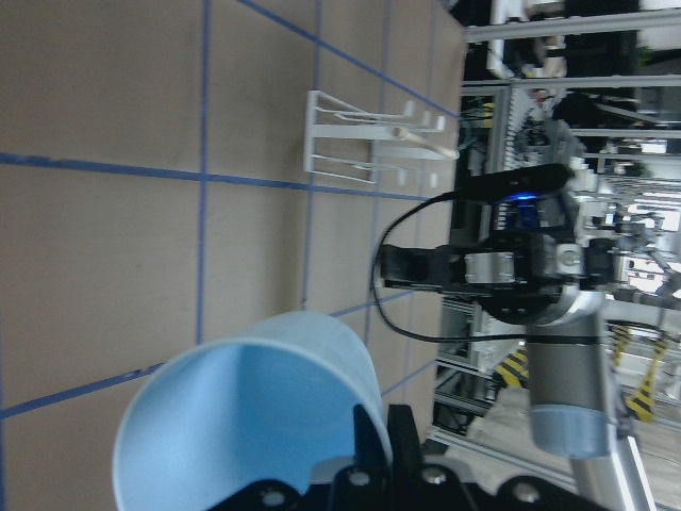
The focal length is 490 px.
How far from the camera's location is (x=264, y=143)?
0.71m

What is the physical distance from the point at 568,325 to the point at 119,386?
48.1 centimetres

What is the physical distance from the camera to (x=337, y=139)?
2.871 ft

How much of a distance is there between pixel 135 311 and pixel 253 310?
0.20 m

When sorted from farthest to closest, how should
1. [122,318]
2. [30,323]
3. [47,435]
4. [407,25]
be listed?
[407,25]
[122,318]
[47,435]
[30,323]

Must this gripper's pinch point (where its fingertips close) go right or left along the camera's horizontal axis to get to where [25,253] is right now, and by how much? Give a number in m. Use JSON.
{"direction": "left", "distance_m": 0.309}

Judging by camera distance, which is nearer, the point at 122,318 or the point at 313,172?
the point at 122,318

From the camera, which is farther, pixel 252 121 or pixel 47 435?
pixel 252 121

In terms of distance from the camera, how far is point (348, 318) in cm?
99.6

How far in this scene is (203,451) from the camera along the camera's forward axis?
17.6cm

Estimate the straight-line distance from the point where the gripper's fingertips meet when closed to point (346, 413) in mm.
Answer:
54

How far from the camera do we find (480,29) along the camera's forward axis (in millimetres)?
1334

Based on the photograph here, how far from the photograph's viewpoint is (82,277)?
1.670 ft

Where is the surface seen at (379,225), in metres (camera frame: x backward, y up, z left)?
(-1.058, 0.070, -0.077)

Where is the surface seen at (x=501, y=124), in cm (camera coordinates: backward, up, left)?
(-190.5, 51.5, -61.0)

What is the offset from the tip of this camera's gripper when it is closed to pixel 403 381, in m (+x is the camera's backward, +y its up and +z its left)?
(-1.128, -0.266, -0.145)

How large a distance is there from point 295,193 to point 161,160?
0.26 m

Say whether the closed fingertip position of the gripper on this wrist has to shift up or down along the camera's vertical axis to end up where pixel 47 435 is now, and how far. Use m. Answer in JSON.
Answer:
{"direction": "down", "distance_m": 0.124}

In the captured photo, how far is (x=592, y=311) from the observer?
41.2 centimetres

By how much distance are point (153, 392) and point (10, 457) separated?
43.7 cm

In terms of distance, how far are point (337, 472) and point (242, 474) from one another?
83mm

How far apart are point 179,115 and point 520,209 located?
407 millimetres

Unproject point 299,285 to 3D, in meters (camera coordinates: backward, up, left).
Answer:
(-0.837, -0.048, 0.075)

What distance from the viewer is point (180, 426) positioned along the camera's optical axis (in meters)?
0.17

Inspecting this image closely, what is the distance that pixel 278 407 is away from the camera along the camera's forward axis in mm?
214

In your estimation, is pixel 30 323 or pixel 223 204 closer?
pixel 30 323

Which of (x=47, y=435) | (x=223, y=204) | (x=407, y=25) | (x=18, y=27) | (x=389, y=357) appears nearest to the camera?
(x=18, y=27)
